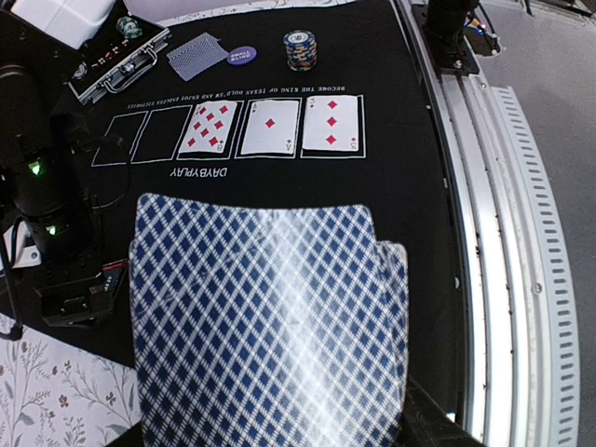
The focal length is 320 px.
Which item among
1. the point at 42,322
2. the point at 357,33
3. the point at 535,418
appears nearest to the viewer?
the point at 535,418

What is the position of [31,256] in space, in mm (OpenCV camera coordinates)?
(-227, 32, 206)

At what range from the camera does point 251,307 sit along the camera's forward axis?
6.7cm

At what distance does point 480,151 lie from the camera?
1.047 feet

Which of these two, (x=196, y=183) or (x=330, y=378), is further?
(x=196, y=183)

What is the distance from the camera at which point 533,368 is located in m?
0.22

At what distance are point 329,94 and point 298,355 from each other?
367 millimetres

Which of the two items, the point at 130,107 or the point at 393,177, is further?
the point at 130,107

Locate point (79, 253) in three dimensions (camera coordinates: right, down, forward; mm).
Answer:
(-177, 28, 218)

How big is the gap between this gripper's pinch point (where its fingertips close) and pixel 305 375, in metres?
0.04

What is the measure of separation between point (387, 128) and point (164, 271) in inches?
12.87

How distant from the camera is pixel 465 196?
0.987 ft

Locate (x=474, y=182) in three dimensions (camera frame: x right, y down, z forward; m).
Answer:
(0.193, -0.039, 0.304)

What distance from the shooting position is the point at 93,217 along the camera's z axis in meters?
0.25

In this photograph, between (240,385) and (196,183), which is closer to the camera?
(240,385)

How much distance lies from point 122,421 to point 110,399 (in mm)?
27

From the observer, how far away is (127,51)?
0.49m

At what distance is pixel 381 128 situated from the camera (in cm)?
34.2

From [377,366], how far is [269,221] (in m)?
0.04

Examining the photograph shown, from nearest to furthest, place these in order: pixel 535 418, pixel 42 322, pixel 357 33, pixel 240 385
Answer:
pixel 240 385, pixel 535 418, pixel 42 322, pixel 357 33

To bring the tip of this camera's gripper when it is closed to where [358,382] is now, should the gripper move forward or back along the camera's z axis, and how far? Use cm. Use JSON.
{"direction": "back", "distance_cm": 2.8}

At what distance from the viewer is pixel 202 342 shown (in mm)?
61

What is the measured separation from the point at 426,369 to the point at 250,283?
22.0 centimetres

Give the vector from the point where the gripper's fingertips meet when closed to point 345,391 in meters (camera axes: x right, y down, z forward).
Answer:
(0.011, -0.013, -0.029)

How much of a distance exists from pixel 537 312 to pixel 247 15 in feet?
2.06

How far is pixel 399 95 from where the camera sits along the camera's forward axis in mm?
359

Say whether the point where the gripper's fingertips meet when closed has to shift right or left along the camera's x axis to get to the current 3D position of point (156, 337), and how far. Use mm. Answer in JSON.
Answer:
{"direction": "left", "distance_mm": 29}
